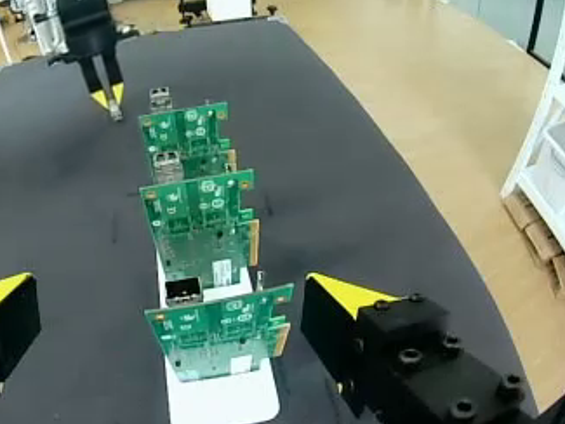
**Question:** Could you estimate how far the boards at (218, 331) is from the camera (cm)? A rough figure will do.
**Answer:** 17cm

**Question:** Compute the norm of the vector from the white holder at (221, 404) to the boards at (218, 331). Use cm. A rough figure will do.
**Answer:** 11cm

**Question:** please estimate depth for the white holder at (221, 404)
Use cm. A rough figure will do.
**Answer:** 24cm

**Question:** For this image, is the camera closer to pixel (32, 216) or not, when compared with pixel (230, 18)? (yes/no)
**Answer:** Yes

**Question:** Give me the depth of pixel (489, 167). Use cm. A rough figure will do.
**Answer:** 154cm

